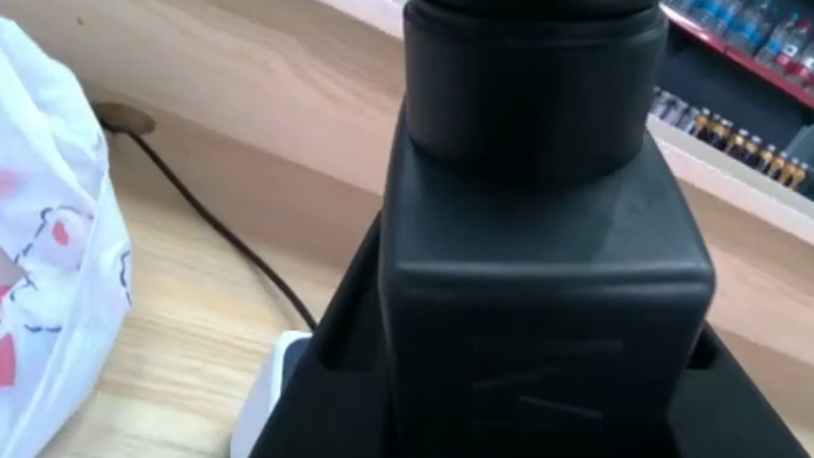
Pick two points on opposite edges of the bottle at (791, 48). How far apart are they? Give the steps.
Actual span ≈ 18.6 cm
Endpoints: (782, 73), (802, 23)
Apparent span = √((802 - 782)² + (73 - 23)²) = 54 px
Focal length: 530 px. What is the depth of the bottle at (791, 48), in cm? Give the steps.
Depth = focal length × actual span / apparent span = 530 × 18.6 / 54 = 182.6 cm
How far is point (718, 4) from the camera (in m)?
1.835
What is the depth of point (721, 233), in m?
0.529
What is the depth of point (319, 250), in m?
0.387
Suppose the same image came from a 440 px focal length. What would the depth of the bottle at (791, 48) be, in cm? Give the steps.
Depth = focal length × actual span / apparent span = 440 × 18.6 / 54 = 151.6 cm
